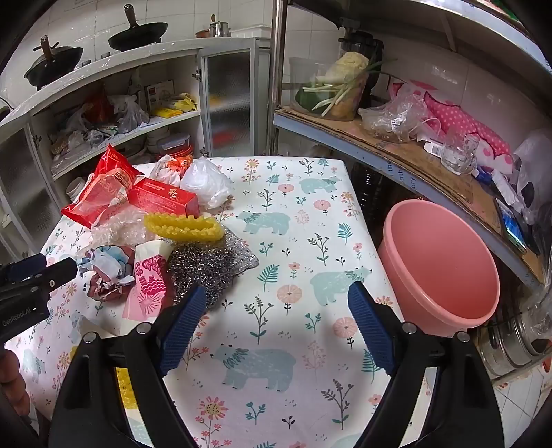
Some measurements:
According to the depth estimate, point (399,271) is 0.198 m from the camera.
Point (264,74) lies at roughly 0.500 m from the camera.
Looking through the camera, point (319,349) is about 0.152 m away.
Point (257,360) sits 0.144 m from the camera.
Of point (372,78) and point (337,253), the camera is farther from point (372,78).
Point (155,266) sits 0.141 m from the camera.
